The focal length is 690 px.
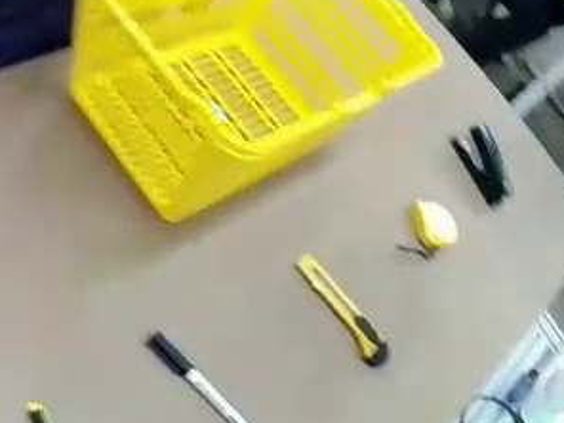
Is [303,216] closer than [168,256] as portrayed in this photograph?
No

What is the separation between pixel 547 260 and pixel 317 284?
1.514 feet

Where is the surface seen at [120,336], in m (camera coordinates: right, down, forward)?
(-0.146, 0.113, 0.606)

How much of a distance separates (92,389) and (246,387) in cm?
15.3

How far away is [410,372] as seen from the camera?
0.759 metres

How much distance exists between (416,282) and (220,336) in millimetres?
288

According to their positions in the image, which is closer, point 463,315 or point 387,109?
point 463,315

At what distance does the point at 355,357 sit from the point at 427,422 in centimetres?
11.5

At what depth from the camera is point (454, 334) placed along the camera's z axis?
825mm

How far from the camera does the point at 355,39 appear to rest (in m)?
0.808

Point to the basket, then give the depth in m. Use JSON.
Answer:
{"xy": [176, 115], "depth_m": 0.579}

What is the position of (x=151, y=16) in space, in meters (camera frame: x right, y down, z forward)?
(-0.139, -0.216, 0.725)

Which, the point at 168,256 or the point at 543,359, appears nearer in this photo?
the point at 168,256

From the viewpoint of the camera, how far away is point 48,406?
0.539 metres

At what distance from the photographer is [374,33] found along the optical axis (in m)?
0.785

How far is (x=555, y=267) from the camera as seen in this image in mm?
1017

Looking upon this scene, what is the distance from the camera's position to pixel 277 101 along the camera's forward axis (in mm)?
867

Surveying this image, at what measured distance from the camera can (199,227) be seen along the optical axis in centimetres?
71.0
